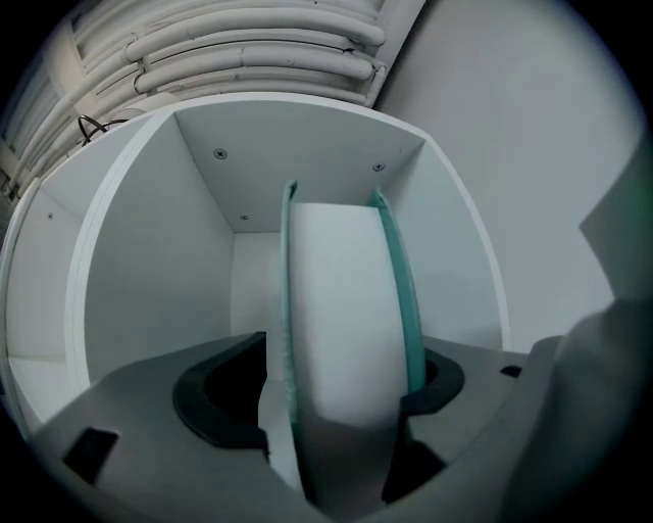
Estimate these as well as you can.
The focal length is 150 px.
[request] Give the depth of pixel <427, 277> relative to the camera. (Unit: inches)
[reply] 5.9 in
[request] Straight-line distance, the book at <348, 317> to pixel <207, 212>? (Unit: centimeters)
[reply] 20.3 cm
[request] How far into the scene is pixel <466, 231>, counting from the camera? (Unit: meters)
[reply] 0.106 m
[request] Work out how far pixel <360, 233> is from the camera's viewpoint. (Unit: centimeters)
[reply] 7.6 cm
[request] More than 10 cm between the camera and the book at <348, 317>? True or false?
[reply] false
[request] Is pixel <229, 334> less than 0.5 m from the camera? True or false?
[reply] true
